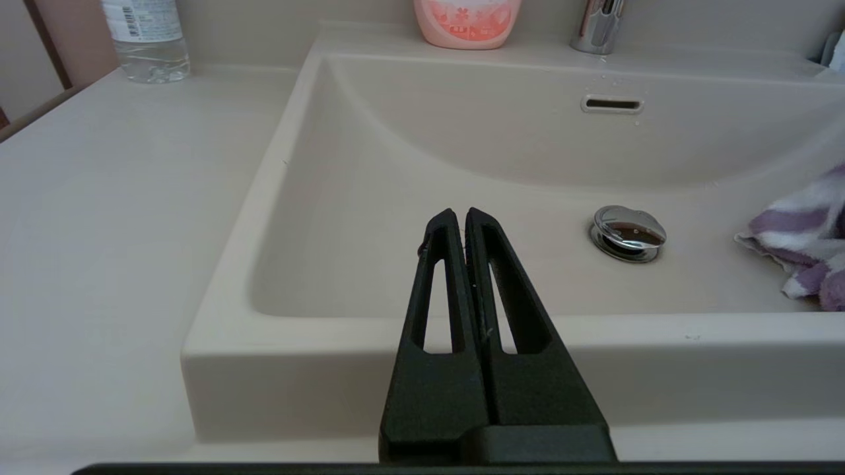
If this photo were cut into a left photo and a right photo, which one, right or left, would the faucet mostly fit into? Right
Is the drain plug lost if only the left half of the frame is kept? Yes
